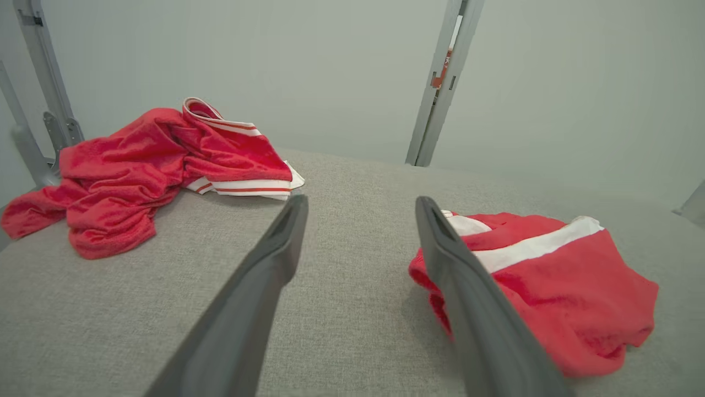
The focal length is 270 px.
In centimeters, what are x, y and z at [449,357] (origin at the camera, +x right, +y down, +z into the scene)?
(7.4, 12.8, 20.2)

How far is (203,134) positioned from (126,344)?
0.22m

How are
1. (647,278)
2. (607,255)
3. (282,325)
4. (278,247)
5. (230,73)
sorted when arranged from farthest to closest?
(230,73) → (647,278) → (607,255) → (282,325) → (278,247)

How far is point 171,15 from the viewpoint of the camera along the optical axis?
24.23 inches

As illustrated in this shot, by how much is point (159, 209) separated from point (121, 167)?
56 mm

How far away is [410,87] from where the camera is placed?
707 mm

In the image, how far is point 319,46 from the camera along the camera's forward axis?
65.5cm

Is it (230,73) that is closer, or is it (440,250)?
(440,250)

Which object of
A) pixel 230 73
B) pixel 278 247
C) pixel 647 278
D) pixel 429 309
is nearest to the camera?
pixel 278 247

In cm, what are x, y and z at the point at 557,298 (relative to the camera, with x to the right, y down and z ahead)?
(16.7, 8.9, 21.4)

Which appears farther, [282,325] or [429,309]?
[429,309]

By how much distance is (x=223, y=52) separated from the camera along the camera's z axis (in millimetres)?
659

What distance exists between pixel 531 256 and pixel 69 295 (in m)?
0.38

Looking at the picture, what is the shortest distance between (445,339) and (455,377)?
2.7 cm

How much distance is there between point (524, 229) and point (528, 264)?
0.229 feet

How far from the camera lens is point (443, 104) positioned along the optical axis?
0.73 metres

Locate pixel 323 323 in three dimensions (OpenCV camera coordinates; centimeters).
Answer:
(-2.3, 10.5, 20.9)

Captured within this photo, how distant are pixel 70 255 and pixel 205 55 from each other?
1.953 ft

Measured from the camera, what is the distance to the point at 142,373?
165 millimetres

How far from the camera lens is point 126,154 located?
0.954 ft

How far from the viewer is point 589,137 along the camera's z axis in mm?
772

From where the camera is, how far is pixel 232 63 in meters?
0.67

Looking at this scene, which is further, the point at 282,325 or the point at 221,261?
the point at 221,261
